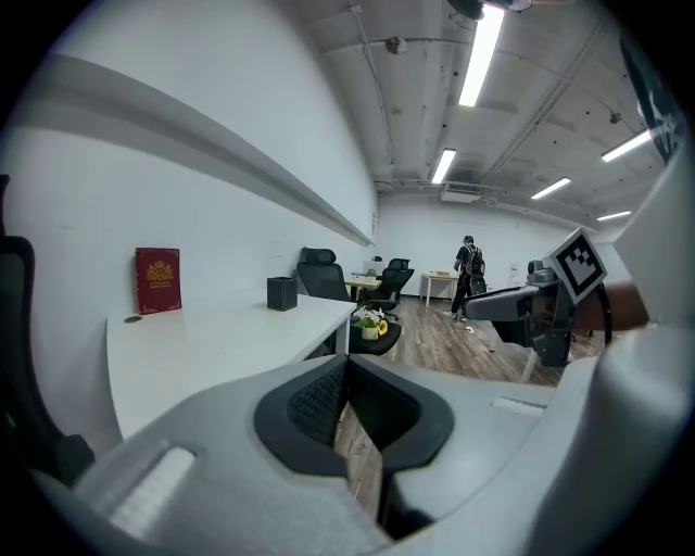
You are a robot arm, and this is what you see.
Of the spot at pixel (247, 382) and the spot at pixel (260, 262), the lower depth value goes to the spot at pixel (247, 382).
Of the person at pixel (465, 277) and the spot at pixel (353, 320), the lower depth value goes to the spot at pixel (353, 320).
Of the spot at pixel (323, 178) and the desk at pixel (217, 348), the lower depth value goes to the desk at pixel (217, 348).
